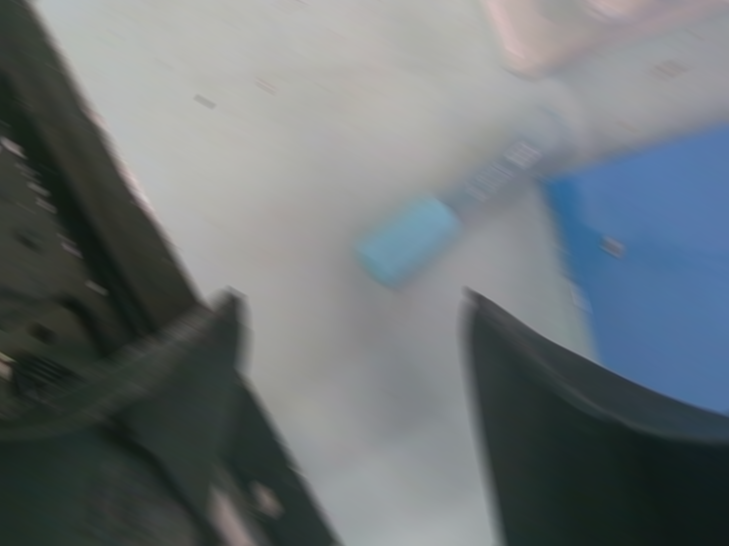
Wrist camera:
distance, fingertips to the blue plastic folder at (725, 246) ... 22.9 cm
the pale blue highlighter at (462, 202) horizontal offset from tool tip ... 5.0 cm right
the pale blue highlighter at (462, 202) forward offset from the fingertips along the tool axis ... 9.1 cm
